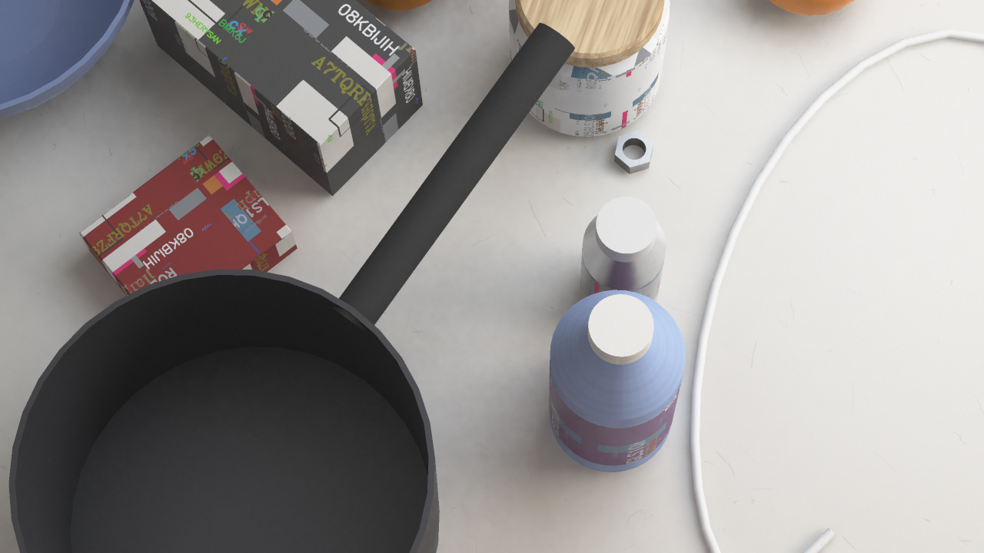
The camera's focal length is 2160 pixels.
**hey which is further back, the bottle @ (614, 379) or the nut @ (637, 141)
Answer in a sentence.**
The nut is further.

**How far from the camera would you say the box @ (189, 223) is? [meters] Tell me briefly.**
Close to 1.142 m.

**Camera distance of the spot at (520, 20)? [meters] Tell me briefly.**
Around 1.100 m.

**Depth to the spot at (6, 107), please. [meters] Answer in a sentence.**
That's 1.122 m.

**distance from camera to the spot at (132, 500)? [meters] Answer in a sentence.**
I'd estimate 1.121 m.

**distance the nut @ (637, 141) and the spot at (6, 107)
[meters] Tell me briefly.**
About 0.336 m apart.

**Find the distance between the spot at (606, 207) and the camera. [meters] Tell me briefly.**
Close to 1.067 m.

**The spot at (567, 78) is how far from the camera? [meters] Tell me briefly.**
About 1.108 m from the camera.

